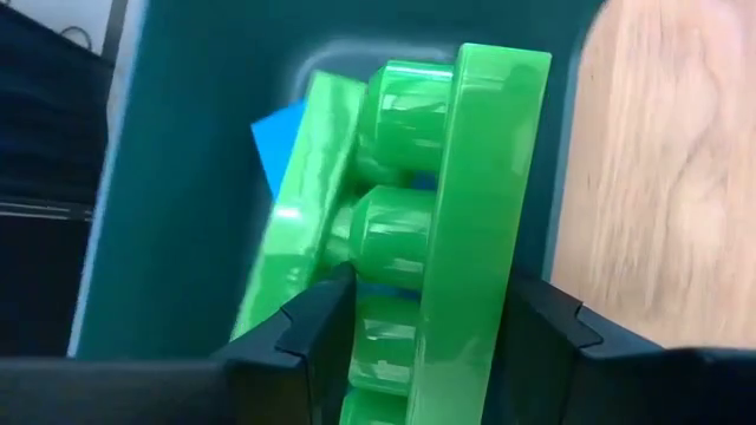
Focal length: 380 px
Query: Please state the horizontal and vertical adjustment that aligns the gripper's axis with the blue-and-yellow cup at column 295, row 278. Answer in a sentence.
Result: I can't tell, because I don't see any blue-and-yellow cup.
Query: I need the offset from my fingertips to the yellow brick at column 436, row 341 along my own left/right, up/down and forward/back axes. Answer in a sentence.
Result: No yellow brick in view, so I can't say.
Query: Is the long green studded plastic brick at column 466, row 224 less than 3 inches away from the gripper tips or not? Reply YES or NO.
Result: YES.
